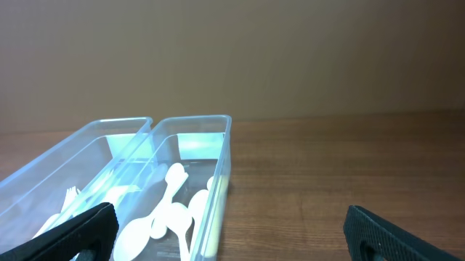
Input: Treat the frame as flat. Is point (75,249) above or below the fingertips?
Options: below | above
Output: below
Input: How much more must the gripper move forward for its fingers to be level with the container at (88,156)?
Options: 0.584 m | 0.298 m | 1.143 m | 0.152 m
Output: 0.298 m
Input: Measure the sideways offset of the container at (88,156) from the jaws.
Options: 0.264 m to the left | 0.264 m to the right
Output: 0.264 m to the left
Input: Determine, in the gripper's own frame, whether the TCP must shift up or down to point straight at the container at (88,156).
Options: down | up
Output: down
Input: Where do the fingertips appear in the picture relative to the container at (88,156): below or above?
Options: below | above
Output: below
